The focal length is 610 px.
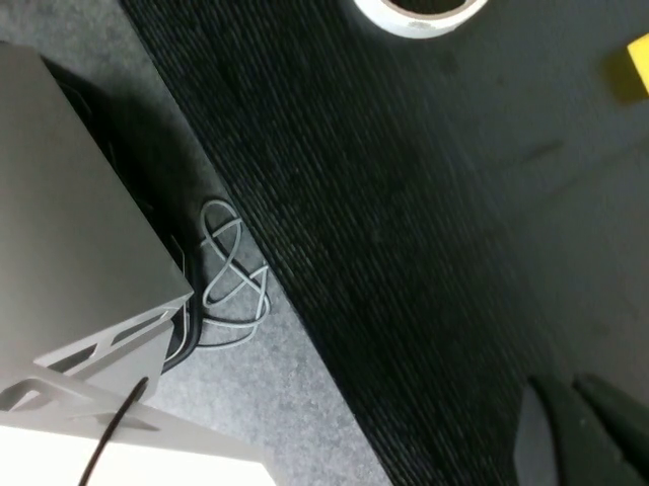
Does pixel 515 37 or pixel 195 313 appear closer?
pixel 515 37

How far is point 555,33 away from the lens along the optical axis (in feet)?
1.269

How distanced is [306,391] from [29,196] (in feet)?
2.781

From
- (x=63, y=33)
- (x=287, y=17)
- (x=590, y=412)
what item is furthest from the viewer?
(x=63, y=33)

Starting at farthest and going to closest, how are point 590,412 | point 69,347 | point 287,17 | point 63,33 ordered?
point 63,33
point 69,347
point 287,17
point 590,412

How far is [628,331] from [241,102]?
0.958 ft

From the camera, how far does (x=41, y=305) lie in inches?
25.62

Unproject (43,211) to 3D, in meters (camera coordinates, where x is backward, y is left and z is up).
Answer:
(-0.788, 0.349, 0.050)

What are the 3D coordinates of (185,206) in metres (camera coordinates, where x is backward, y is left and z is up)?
(-1.315, 0.282, 0.095)

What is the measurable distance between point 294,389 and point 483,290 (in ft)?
3.628

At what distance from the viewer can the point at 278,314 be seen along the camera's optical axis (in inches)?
55.46

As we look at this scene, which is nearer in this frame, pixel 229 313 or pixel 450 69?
pixel 450 69

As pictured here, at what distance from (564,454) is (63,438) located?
369 mm

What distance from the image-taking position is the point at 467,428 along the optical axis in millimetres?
402

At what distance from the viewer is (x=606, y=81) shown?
0.394 meters

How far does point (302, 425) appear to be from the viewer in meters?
1.464

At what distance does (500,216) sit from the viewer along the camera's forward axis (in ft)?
1.285

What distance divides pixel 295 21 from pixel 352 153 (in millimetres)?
85

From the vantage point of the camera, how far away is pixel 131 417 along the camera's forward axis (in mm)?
419

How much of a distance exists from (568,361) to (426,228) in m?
0.132

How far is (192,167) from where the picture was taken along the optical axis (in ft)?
4.262

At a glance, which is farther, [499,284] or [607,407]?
[499,284]

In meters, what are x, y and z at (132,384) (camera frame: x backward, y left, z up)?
(-0.996, 0.297, -0.217)
